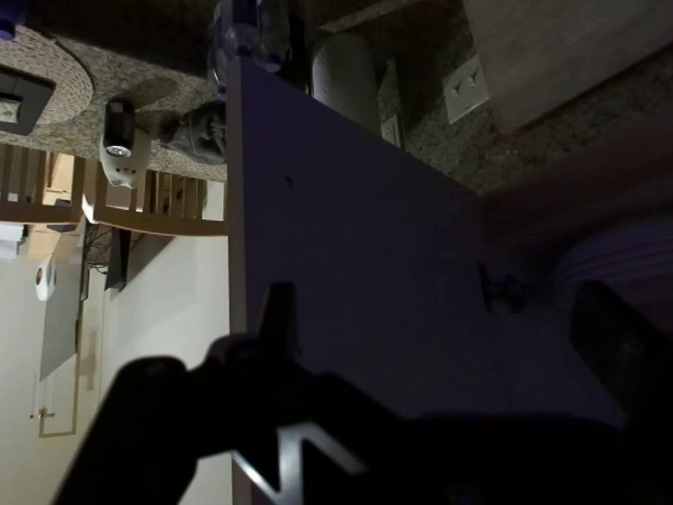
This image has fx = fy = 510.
Q1. hey which is further back, the spot at (8, 252) or the spot at (48, 178)
A1. the spot at (8, 252)

Q2. distance the spot at (150, 167) and the spot at (48, 178)
A2. 1.5 ft

Q3. Is the spot at (634, 388) out past 0.58 ft from the camera? (yes/no)
A3. no

Q4. Please determine how far apart the spot at (634, 388) and the spot at (8, 252) are.
A4. 14.1 ft

